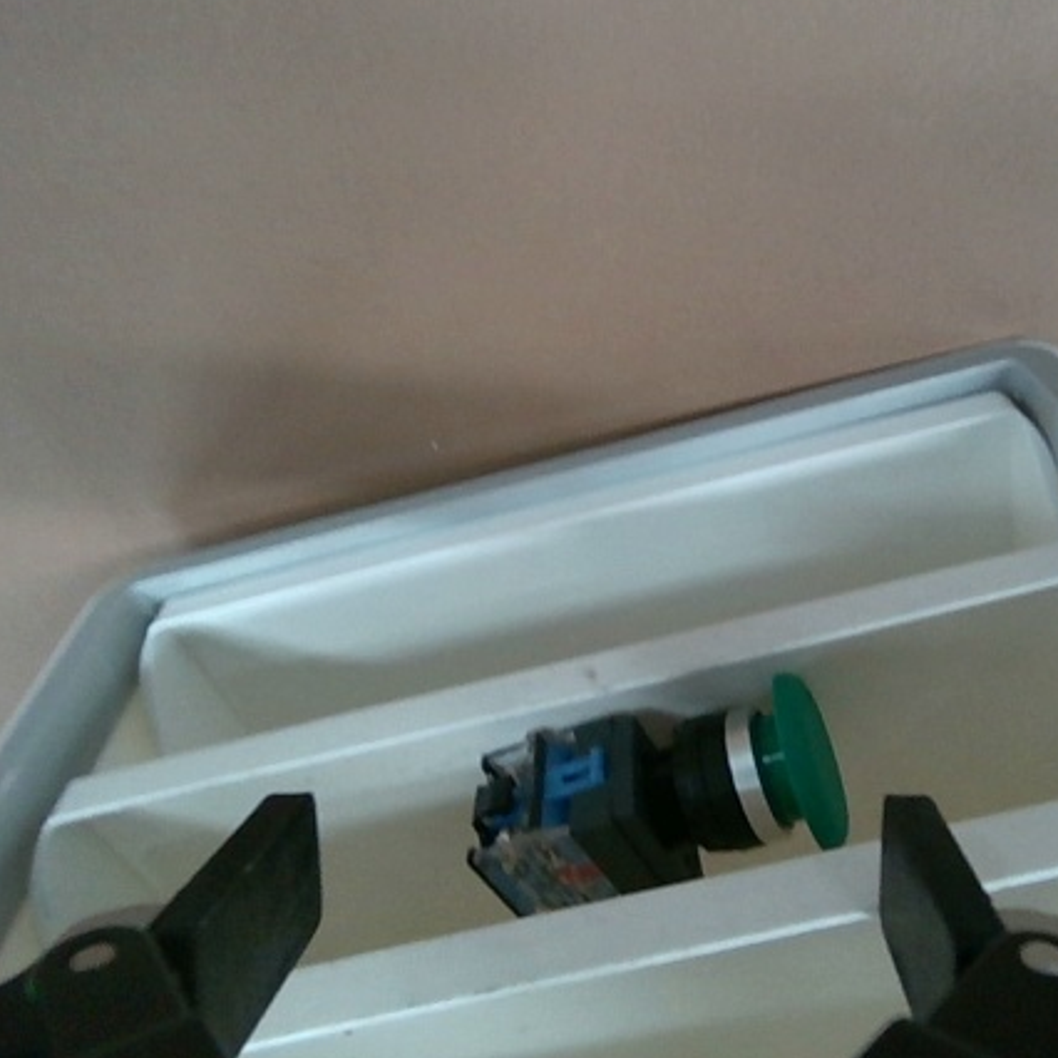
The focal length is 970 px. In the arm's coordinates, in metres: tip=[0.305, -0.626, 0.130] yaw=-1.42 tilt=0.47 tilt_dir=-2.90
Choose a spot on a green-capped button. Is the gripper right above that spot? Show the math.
Green-capped button: pixel (664, 786)
Where the gripper would land: (601, 493)
Gap right in the image ≈ 0.013 m
Gap up in the image ≈ -0.020 m
Image right, in the arm's axes = (cos(yaw), sin(yaw)) = (cos(-1.42), sin(-1.42)) = (0.150, -0.989)
Image up, in the arm's axes = (-sin(yaw), cos(yaw)) = (0.989, 0.150)
Move = gap right × image right + gap up × image up = 0.013 × (0.150, -0.989) + (-0.020) × (0.989, 0.150) = (-0.018, -0.016) m
New position = tip + move = (0.305, -0.626) + (-0.018, -0.016) = (0.287, -0.642) m
Length of the move = √((-0.018)² + (-0.016)²) = 0.024 m
Lined up (within 0.02 m)? 0.024 ≥ 0.02, so no
